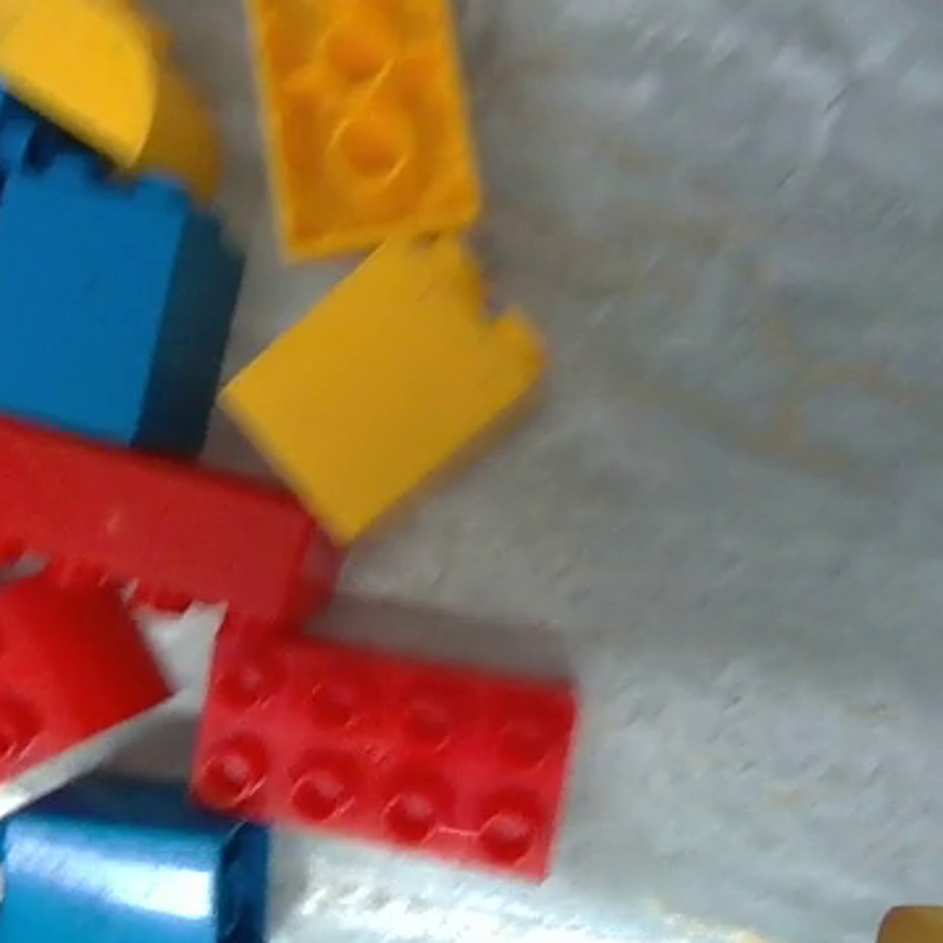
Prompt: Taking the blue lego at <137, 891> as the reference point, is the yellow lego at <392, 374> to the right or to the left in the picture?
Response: Right.

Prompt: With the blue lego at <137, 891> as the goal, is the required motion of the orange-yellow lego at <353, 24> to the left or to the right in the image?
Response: Left.

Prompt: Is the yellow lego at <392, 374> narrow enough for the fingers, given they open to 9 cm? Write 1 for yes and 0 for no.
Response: 1

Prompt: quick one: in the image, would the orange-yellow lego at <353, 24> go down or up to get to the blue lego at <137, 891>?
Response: Down.

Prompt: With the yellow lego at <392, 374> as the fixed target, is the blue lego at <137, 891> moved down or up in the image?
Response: Up.

